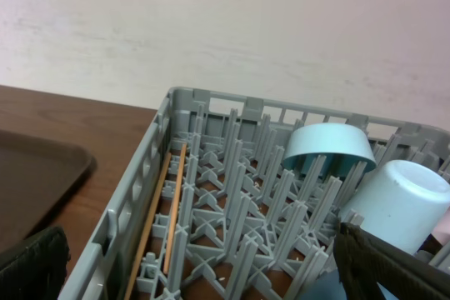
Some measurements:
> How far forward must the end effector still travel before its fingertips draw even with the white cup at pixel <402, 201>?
5.1 in
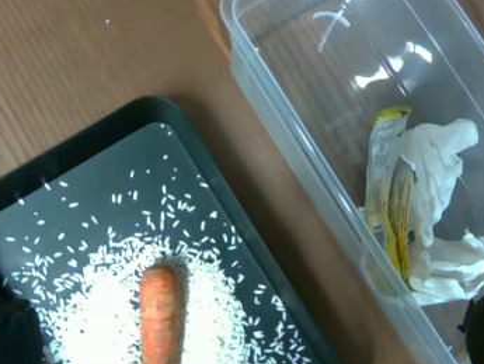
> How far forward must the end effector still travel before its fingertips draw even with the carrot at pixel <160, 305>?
6.5 in
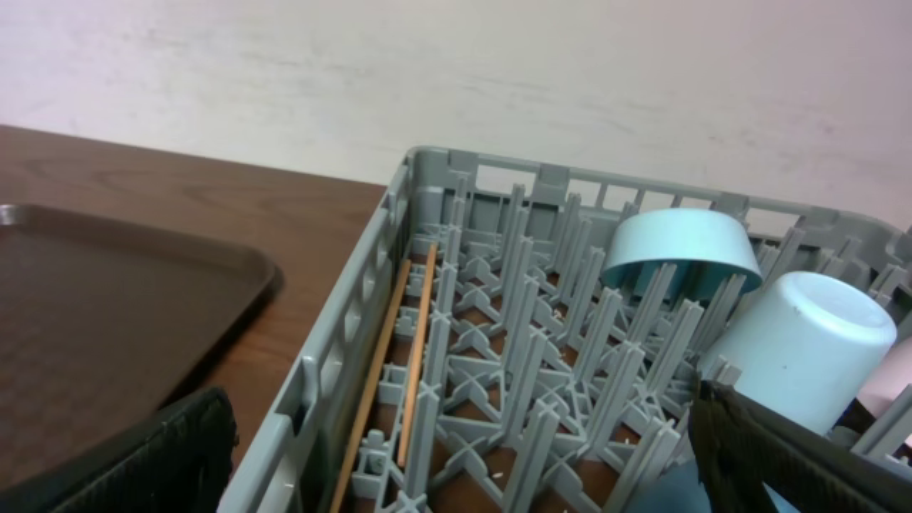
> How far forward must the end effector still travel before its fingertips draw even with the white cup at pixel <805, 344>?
5.1 in
